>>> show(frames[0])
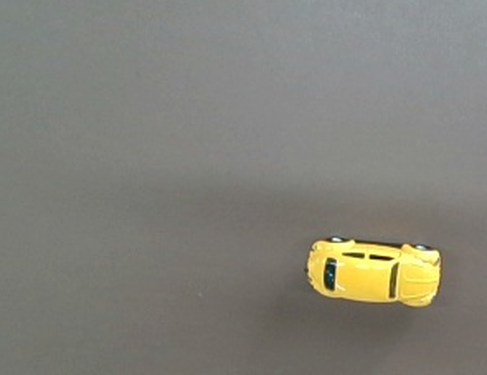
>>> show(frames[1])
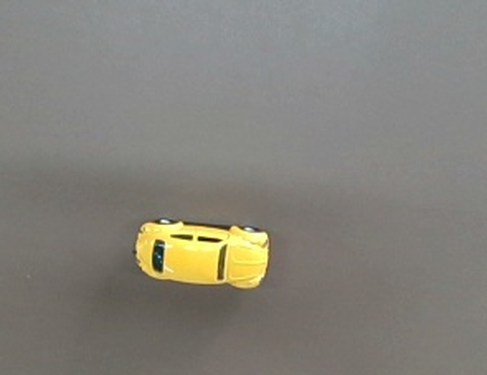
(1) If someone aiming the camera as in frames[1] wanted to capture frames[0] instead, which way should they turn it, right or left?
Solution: left
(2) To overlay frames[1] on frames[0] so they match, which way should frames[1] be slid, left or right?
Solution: right
